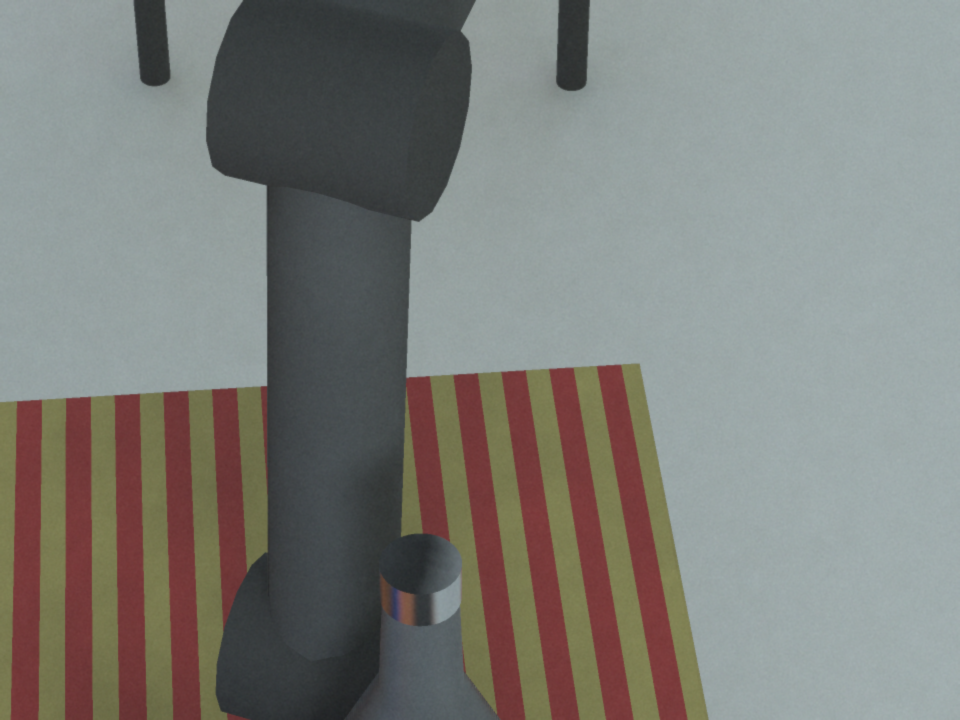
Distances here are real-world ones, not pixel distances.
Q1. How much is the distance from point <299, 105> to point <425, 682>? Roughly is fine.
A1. 22 centimeters

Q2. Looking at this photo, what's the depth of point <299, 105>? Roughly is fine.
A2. 106 centimeters

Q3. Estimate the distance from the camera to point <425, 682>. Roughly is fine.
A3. 112 centimeters

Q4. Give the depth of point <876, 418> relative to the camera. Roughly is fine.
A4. 247 centimeters

